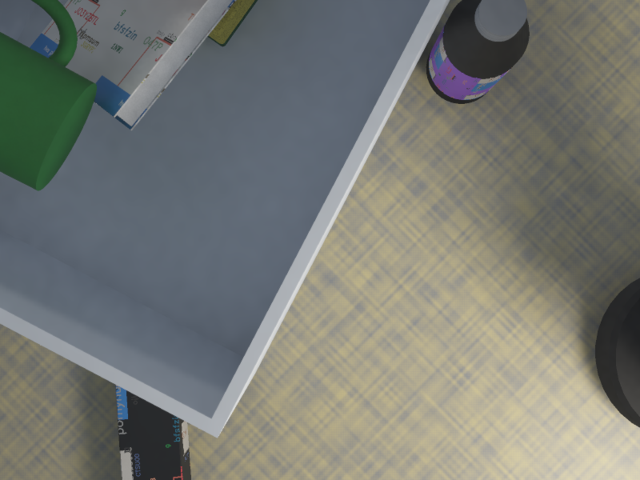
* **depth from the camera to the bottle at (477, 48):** 48.9 centimetres.
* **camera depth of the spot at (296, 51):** 60.0 centimetres.
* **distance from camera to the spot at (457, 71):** 52.4 centimetres.
